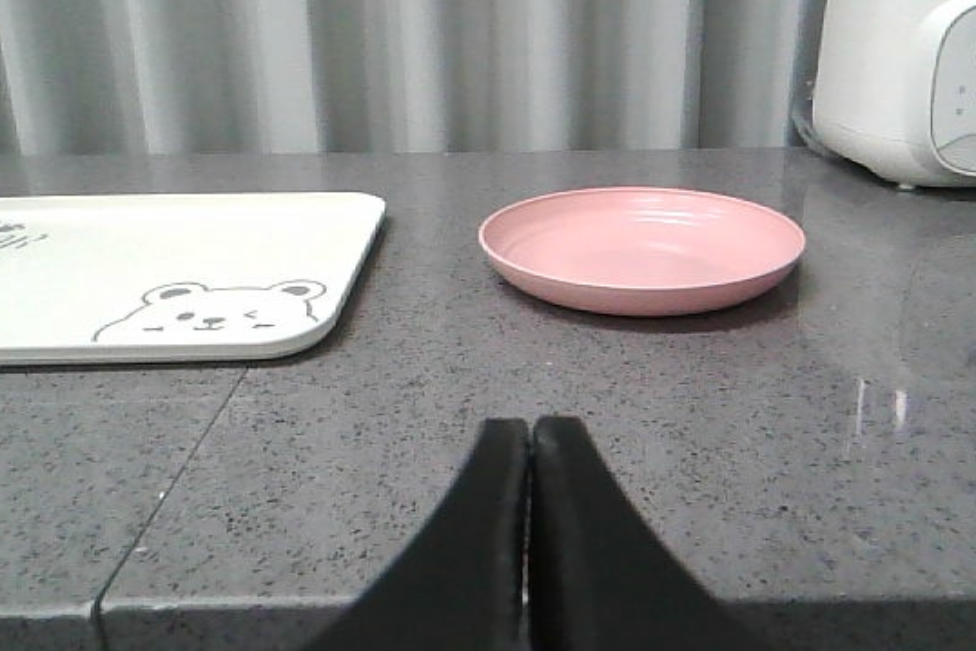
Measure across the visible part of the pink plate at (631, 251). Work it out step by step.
Physical size ≈ 18.8 cm
Endpoints: (485, 251), (802, 251)
Apparent size = 802 - 485 = 317 px
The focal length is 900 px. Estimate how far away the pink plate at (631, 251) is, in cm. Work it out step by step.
Distance from the camera = focal length * physical size / apparent size = 900 * 18.8 / 317 = 53.4 cm
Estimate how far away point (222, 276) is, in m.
0.558
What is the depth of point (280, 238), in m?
0.622
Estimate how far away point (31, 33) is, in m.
0.869
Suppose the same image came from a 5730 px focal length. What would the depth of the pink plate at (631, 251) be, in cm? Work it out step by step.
Distance from the camera = focal length * physical size / apparent size = 5730 * 18.8 / 317 = 339.8 cm
